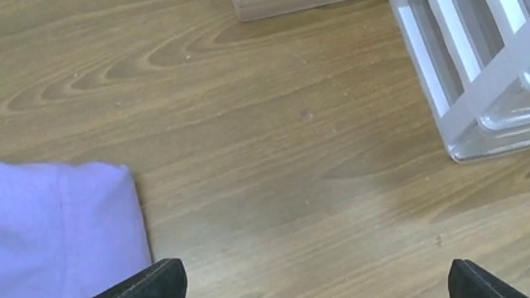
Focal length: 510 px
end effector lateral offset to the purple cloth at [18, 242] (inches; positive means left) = 8
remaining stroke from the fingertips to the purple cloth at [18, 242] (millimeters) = 116
